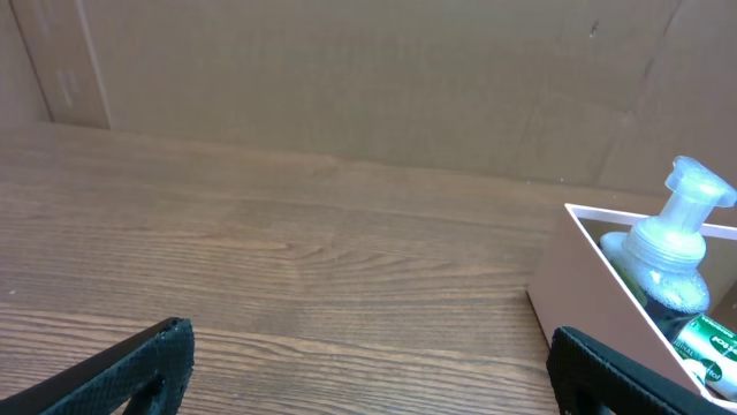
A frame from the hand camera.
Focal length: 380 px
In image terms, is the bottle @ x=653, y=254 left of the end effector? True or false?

false

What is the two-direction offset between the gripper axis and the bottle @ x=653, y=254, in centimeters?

19.0cm to the right / 6.3cm down

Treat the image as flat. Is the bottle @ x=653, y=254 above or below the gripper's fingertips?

above

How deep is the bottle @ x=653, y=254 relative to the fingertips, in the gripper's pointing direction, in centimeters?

13.8cm

